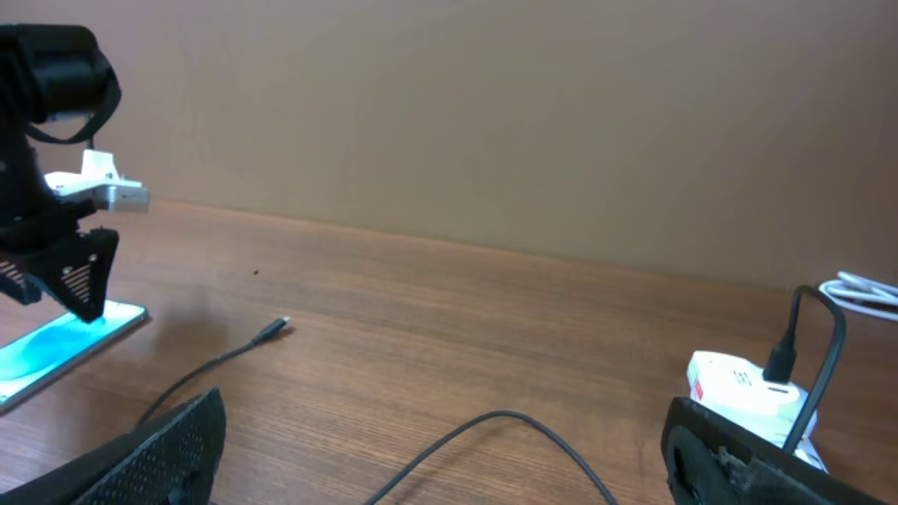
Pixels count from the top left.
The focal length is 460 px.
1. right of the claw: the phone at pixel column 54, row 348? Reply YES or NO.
NO
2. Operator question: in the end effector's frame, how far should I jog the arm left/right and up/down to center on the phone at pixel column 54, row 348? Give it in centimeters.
It's 33.7cm left and 16.6cm down.
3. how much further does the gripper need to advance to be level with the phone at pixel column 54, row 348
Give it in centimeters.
24.3cm from the fingertips.
